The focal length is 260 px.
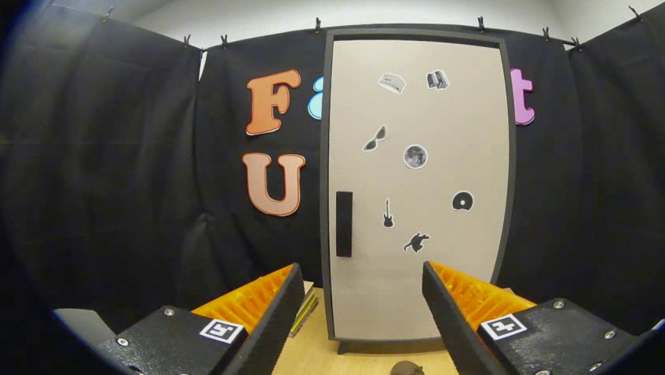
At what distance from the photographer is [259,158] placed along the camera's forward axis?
1.06 m

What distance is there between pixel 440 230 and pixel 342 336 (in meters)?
0.38

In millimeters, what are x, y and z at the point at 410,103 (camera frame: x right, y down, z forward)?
(136, -169, 417)

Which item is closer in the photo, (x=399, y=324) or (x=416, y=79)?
(x=416, y=79)

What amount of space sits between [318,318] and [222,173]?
0.82 metres

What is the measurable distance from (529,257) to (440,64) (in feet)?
3.54

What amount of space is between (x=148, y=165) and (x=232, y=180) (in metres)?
0.41

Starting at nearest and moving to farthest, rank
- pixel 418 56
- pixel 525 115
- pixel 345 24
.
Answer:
pixel 418 56 → pixel 525 115 → pixel 345 24

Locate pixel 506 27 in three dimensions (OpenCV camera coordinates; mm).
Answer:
(854, -894, 813)

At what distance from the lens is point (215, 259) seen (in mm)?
1143

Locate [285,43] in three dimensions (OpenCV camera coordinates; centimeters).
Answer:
(-24.3, -76.0, 101.7)

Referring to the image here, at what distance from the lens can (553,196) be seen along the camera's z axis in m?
0.82

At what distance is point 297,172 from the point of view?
3.353 feet

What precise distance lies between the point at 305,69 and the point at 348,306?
1011 mm

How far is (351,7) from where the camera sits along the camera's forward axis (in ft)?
3.21

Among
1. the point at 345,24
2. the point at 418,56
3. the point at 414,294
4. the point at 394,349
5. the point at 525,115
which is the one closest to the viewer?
the point at 418,56

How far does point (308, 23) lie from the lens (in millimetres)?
1021

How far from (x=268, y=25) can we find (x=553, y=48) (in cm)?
147.5

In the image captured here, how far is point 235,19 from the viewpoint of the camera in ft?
3.60

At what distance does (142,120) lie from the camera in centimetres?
86.6

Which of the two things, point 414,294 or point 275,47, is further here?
point 275,47

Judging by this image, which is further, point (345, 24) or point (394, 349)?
point (345, 24)

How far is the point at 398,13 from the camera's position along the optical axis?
936 mm
